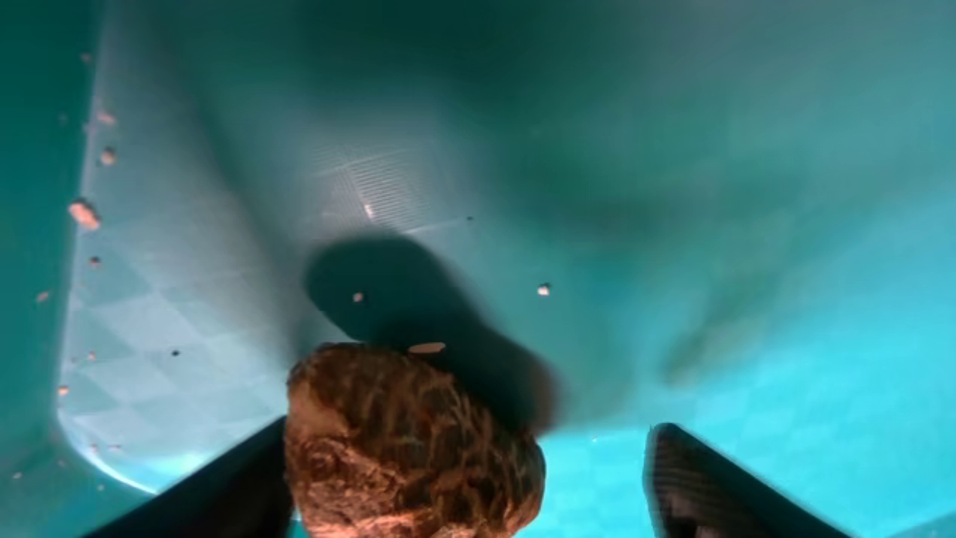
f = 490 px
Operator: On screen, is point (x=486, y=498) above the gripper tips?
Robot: no
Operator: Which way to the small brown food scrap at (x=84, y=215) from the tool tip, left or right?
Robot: left
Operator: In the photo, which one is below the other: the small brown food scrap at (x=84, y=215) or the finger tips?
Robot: the finger tips
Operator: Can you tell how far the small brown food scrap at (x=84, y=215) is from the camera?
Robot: 0.068 m
